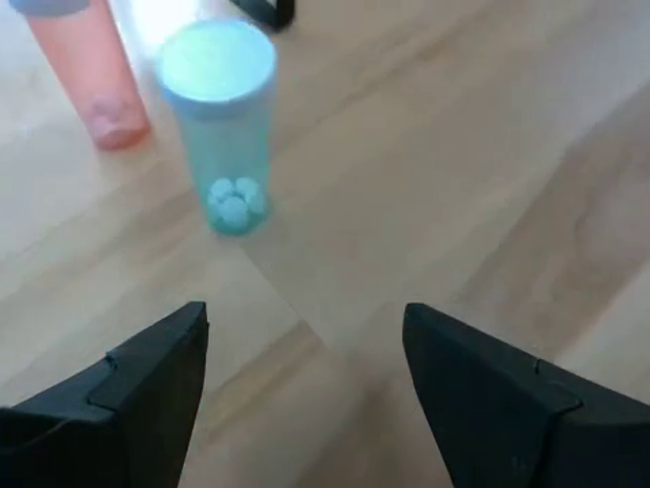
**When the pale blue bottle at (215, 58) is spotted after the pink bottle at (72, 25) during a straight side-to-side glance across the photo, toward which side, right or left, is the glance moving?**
right

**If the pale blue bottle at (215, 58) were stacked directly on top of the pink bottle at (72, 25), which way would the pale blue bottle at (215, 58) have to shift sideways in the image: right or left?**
left

